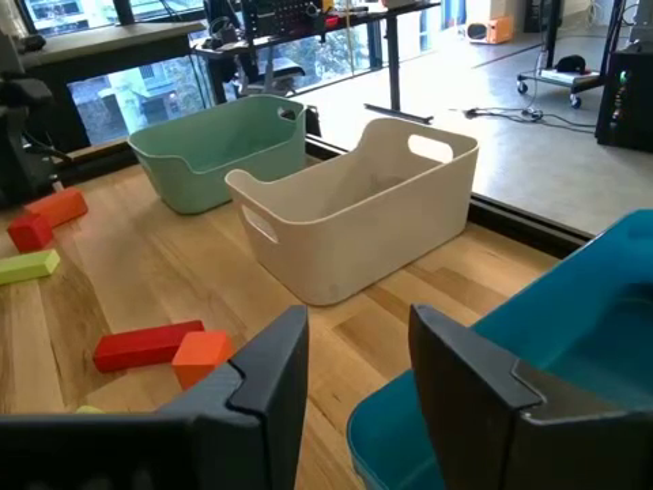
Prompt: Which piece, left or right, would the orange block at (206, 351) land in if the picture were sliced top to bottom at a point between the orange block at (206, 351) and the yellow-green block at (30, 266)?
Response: Right

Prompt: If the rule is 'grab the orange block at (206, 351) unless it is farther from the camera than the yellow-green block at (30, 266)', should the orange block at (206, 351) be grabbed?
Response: Yes

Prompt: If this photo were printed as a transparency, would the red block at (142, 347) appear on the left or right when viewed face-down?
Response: Right

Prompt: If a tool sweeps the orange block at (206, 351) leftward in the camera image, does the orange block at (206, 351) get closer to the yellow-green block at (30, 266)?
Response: Yes

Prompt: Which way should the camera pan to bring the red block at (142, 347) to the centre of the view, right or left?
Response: Left

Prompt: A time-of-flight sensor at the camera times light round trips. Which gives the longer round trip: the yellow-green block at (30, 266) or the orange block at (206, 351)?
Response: The yellow-green block

